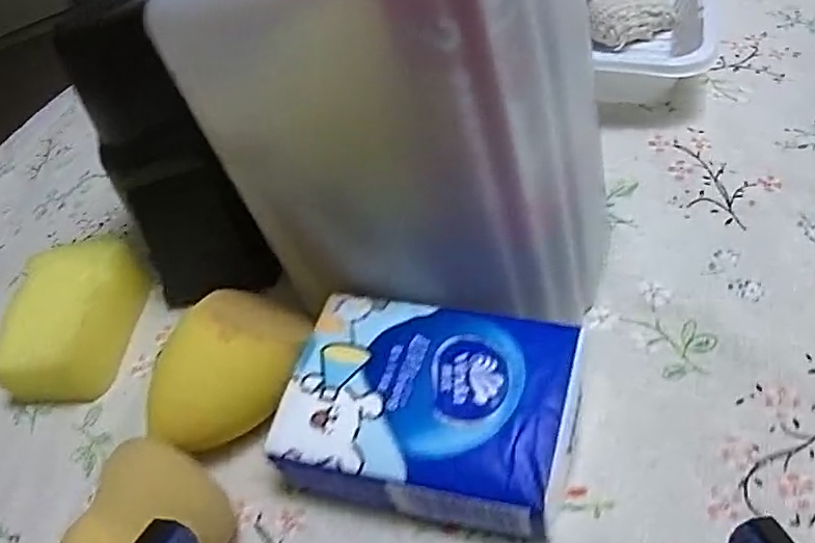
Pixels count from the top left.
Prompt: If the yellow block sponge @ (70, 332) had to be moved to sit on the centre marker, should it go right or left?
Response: right

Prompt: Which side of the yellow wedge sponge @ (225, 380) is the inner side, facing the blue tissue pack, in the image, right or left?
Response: right

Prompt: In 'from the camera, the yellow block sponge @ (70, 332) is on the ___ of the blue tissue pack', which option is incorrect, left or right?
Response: right

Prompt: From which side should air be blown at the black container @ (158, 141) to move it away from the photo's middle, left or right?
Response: right

